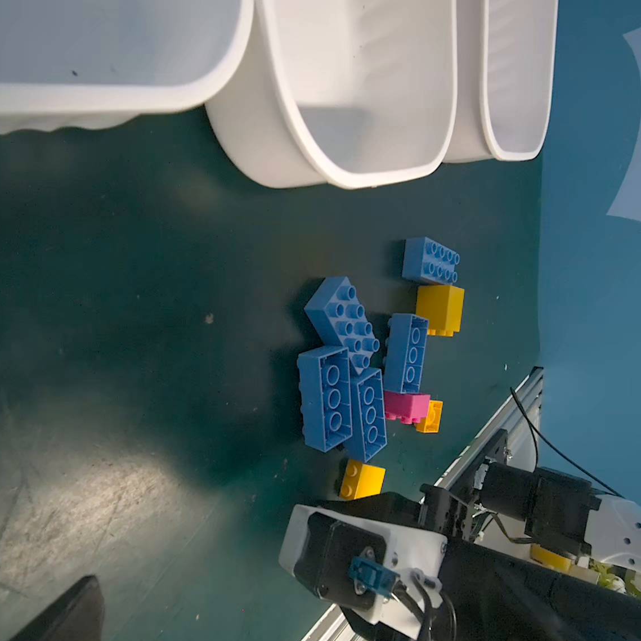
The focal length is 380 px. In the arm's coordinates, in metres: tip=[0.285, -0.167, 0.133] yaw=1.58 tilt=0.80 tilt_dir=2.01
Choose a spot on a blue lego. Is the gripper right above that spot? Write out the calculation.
Blue lego: pixel (431, 261)
Spot straight below the gripper: (111, 444)
Error right in the picture ≈ 0.273 m
Error up in the picture ≈ 0.096 m
Picture right, in the arm's axes = (cos(yaw), sin(yaw)) = (cos(1.58), sin(1.58)) = (-0.009, 1.000)
Picture up, in the arm's axes = (-sin(yaw), cos(yaw)) = (-1.000, -0.009)
Move = error right × picture right + error up × picture up = 0.273 × (-0.009, 1.000) + 0.096 × (-1.000, -0.009) = (-0.098, 0.272) m
Target = tip + move = (0.285, -0.167) + (-0.098, 0.272) = (0.187, 0.105) m
Length of the move = √((-0.098)² + 0.272²) = 0.289 m
Lined up (within 0.02 m)? 0.289 ≥ 0.02, so no
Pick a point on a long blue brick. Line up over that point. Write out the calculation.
Long blue brick: pixel (323, 364)
Spot straight below the gripper: (111, 444)
Error right in the picture ≈ 0.135 m
Error up in the picture ≈ 0.024 m
Picture right, in the arm's axes = (cos(yaw), sin(yaw)) = (cos(1.58), sin(1.58)) = (-0.009, 1.000)
Picture up, in the arm's axes = (-sin(yaw), cos(yaw)) = (-1.000, -0.009)
Move = error right × picture right + error up × picture up = 0.135 × (-0.009, 1.000) + 0.024 × (-1.000, -0.009) = (-0.025, 0.135) m
Target = tip + move = (0.285, -0.167) + (-0.025, 0.135) = (0.260, -0.032) m
Length of the move = √((-0.025)² + 0.135²) = 0.137 m
Lined up already (within 0.02 m)? 0.137 ≥ 0.02, so no
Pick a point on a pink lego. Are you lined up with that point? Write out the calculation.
Pink lego: pixel (406, 406)
Spot straight below the gripper: (111, 444)
Error right in the picture ≈ 0.235 m
Error up in the picture ≈ -0.021 m (measured in the arm's xy plane; from this camera angle, the point appears above the landing spot)
Picture right, in the arm's axes = (cos(yaw), sin(yaw)) = (cos(1.58), sin(1.58)) = (-0.009, 1.000)
Picture up, in the arm's axes = (-sin(yaw), cos(yaw)) = (-1.000, -0.009)
Move = error right × picture right + error up × picture up = 0.235 × (-0.009, 1.000) + (-0.021) × (-1.000, -0.009) = (0.019, 0.235) m
Target = tip + move = (0.285, -0.167) + (0.019, 0.235) = (0.304, 0.068) m
Length of the move = √(0.019² + 0.235²) = 0.236 m
Lined up (within 0.02 m)? 0.236 ≥ 0.02, so no
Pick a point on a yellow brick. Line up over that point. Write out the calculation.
Yellow brick: pixel (439, 305)
Spot straight below the gripper: (111, 444)
Error right in the picture ≈ 0.289 m
Error up in the picture ≈ 0.059 m
Picture right, in the arm's axes = (cos(yaw), sin(yaw)) = (cos(1.58), sin(1.58)) = (-0.009, 1.000)
Picture up, in the arm's axes = (-sin(yaw), cos(yaw)) = (-1.000, -0.009)
Move = error right × picture right + error up × picture up = 0.289 × (-0.009, 1.000) + 0.059 × (-1.000, -0.009) = (-0.062, 0.288) m
Target = tip + move = (0.285, -0.167) + (-0.062, 0.288) = (0.223, 0.121) m
Length of the move = √((-0.062)² + 0.288²) = 0.295 m
Lined up already (within 0.02 m)? 0.295 ≥ 0.02, so no
